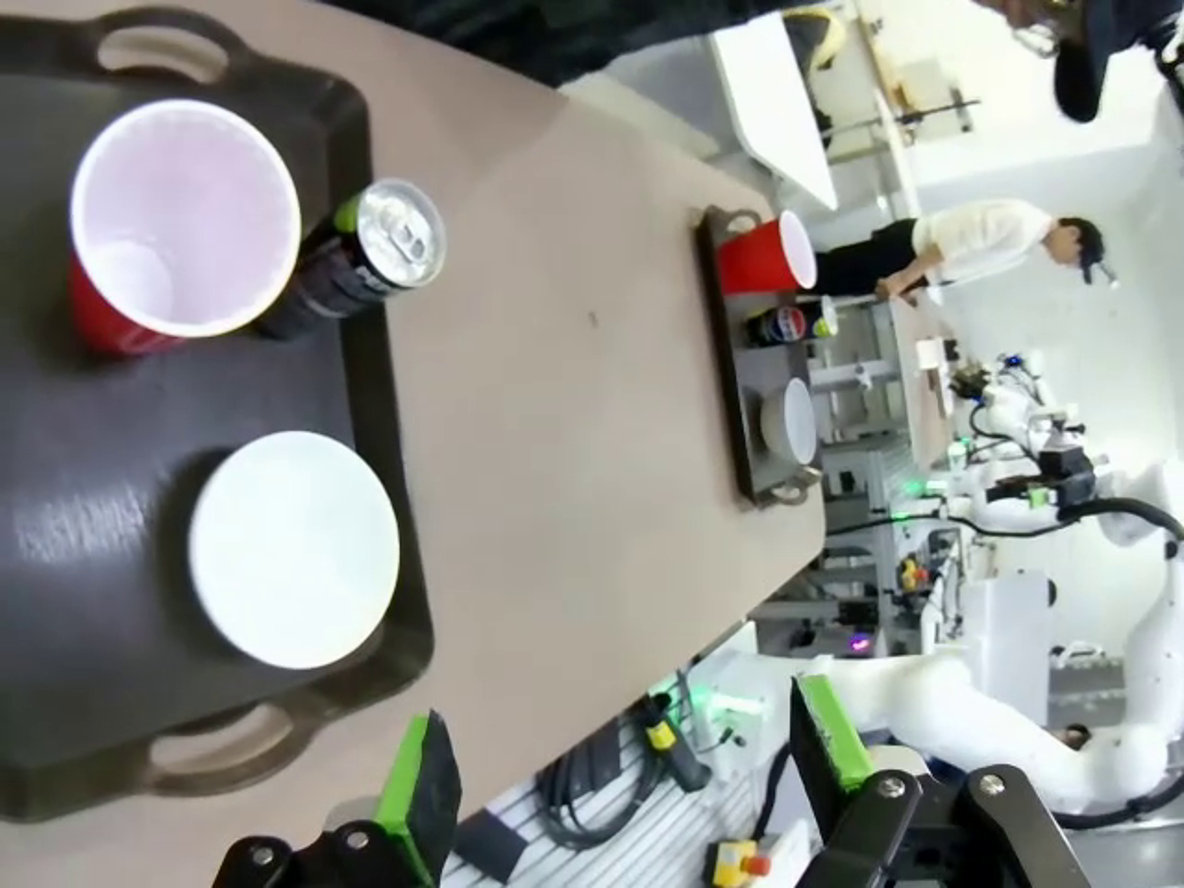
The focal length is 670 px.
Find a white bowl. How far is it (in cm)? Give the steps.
Position in the image: (787, 411)
Endpoints: (782, 391), (794, 464)
Size in the image = √((794 - 782)² + (464 - 391)²) = 74 px
Real size ≈ 9.6 cm
Depth = focal length × real size / size in the image = 670 × 9.6 / 74 = 86.9 cm
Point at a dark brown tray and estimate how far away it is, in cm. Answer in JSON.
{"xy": [117, 665], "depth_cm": 25.5}
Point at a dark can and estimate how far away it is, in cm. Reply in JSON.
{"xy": [380, 248], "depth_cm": 27.4}
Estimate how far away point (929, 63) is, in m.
3.351
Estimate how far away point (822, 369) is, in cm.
265.3
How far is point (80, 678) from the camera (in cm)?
23.8
